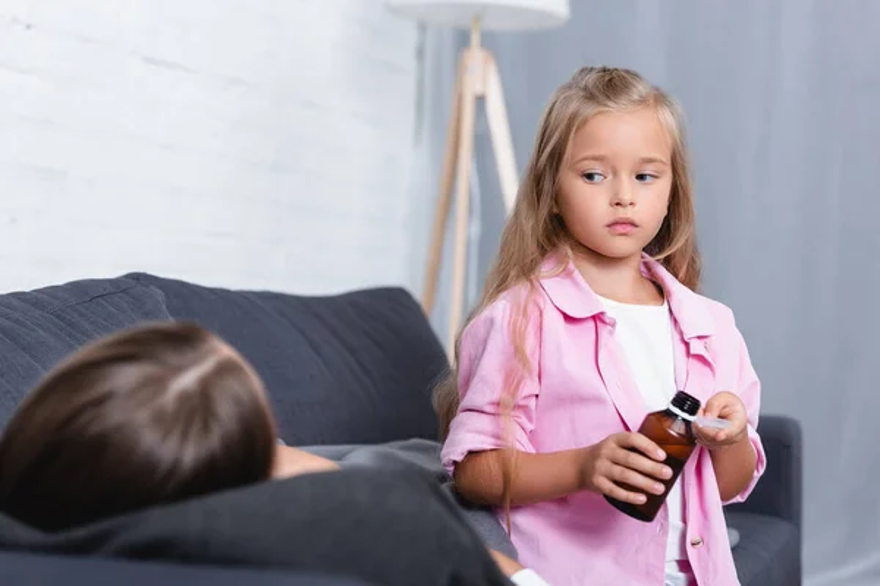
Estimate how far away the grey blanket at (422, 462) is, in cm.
200.1
